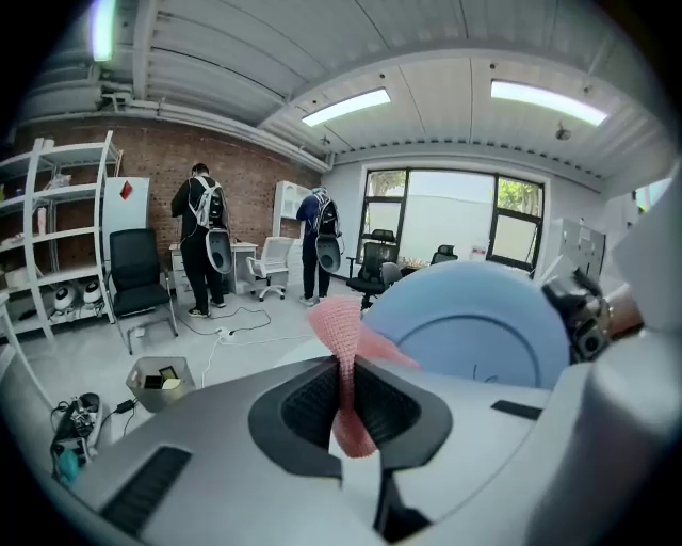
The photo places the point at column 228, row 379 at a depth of eighty-three centimetres.
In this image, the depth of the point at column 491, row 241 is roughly two hundred fourteen centimetres.
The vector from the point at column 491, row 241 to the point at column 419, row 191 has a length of one hundred sixty centimetres.
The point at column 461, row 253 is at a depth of two hundred forty-seven centimetres.
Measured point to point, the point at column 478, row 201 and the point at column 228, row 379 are three hundred ninety-one centimetres apart.
